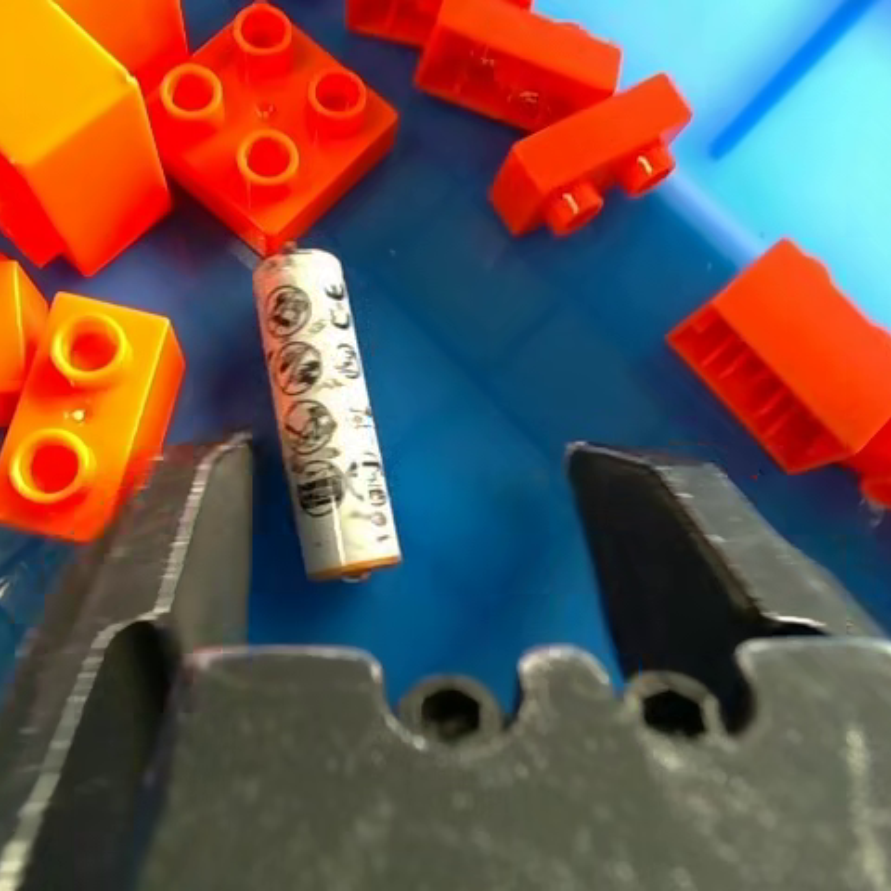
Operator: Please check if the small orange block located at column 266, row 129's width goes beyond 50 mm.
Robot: no
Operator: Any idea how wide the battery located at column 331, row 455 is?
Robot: Something like 13 mm.
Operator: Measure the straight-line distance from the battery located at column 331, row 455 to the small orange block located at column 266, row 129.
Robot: Best guess: 54 mm.
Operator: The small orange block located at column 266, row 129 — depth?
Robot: 115 mm from the camera.
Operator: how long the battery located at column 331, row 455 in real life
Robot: That's around 48 mm.
